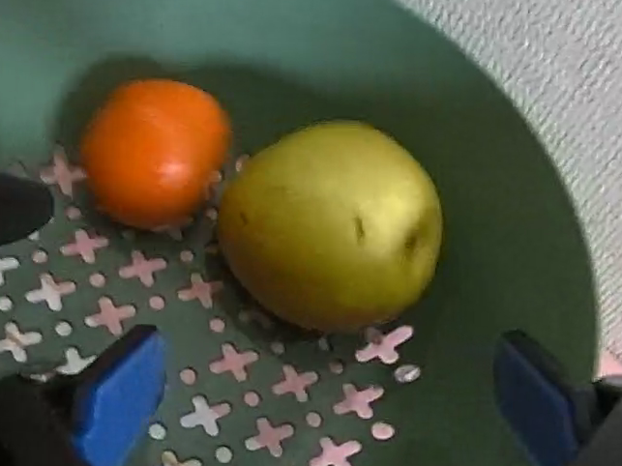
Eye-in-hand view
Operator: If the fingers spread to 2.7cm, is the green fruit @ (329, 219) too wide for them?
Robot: Yes.
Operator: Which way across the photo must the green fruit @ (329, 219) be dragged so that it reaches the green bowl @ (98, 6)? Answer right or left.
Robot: Left.
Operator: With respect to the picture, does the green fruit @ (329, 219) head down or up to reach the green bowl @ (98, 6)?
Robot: Up.
